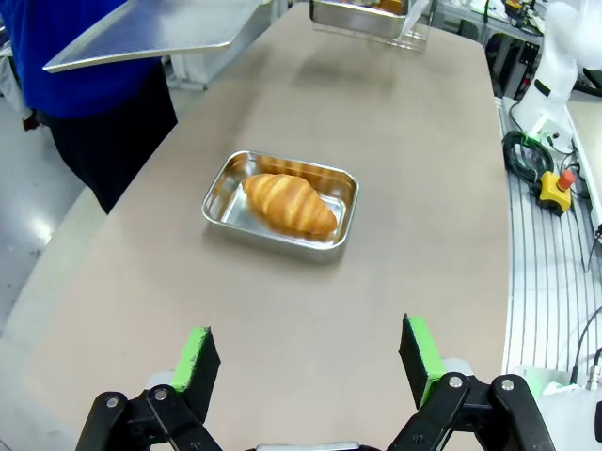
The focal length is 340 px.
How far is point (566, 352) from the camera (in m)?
0.479
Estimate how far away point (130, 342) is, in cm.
37.2
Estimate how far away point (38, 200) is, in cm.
161.8
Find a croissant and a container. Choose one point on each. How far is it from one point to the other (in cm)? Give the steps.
Croissant: pixel (285, 197), depth ≈ 43.6 cm
Container: pixel (241, 229), depth ≈ 41.5 cm
Offset in the image plane ≈ 6.7 cm
Depth offset = 43.6 − 41.5 = 2.1 cm
Distance = √(offset in the image plane² + depth offset²) = √(6.7² + 2.1²) = 7.0 cm
